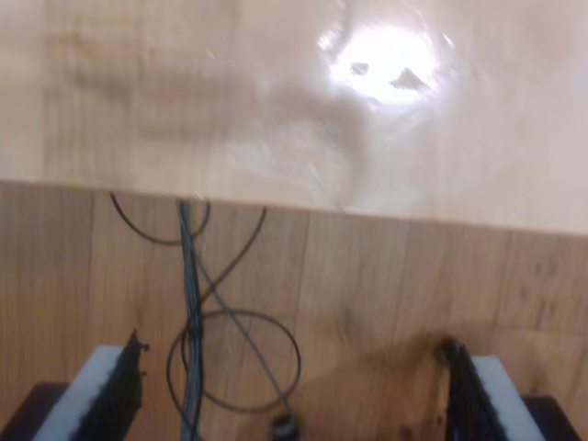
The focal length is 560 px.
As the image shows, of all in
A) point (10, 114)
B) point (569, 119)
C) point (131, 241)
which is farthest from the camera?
point (131, 241)

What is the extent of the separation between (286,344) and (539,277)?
521mm

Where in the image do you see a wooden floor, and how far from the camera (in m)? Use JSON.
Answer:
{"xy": [386, 294], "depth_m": 1.108}

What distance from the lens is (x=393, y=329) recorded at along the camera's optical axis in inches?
44.36

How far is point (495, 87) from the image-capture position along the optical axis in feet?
0.89

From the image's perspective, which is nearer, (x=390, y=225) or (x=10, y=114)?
(x=10, y=114)

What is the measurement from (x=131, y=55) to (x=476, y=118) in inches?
6.43

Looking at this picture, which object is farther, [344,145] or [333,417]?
[333,417]

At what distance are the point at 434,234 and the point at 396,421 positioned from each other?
1.343ft

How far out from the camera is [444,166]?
0.28 m

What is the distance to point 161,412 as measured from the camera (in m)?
1.15

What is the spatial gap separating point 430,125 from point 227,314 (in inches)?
34.96

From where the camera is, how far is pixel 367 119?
0.27m

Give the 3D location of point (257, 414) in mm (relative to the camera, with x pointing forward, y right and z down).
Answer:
(1162, -89, 406)

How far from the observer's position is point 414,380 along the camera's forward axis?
1.16 meters

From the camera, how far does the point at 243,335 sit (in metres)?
1.11

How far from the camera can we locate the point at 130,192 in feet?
0.86

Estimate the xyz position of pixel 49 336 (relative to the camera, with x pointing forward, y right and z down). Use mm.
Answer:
(1098, -490, 230)
